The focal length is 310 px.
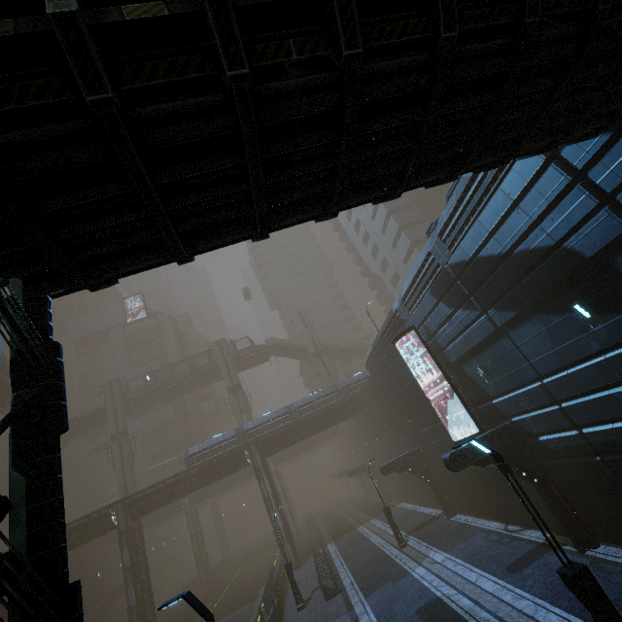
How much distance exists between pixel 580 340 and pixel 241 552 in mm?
69994

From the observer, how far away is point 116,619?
142ft

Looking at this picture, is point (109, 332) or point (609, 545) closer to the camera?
point (609, 545)

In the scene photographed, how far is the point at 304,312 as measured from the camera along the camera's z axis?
2092 inches

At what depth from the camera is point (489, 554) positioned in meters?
15.0

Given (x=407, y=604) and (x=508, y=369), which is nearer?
(x=508, y=369)

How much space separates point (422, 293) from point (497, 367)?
5665mm

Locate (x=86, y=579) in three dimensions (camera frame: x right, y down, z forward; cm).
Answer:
(-2941, 3513, 4066)

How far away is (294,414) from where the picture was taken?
1355 inches

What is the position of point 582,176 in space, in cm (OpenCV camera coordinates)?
(732, -363, 838)

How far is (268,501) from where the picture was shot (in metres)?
31.2

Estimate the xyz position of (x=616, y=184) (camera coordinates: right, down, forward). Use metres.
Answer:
(7.47, -3.10, 7.61)

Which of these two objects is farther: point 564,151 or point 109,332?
point 109,332

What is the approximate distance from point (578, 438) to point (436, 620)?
8903mm

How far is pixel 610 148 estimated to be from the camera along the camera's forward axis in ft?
25.1

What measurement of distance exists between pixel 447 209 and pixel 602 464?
11022 millimetres

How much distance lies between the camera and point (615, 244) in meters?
8.23

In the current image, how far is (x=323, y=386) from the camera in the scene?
2405 inches

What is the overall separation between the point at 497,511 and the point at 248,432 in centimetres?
2335

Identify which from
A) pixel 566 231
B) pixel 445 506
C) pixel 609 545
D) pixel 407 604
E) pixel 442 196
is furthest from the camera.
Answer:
pixel 442 196

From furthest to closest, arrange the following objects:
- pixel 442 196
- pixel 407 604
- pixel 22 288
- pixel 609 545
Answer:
pixel 442 196, pixel 407 604, pixel 609 545, pixel 22 288

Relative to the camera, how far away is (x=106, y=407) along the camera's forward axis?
4503 centimetres

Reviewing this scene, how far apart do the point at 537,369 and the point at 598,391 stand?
1.98 metres
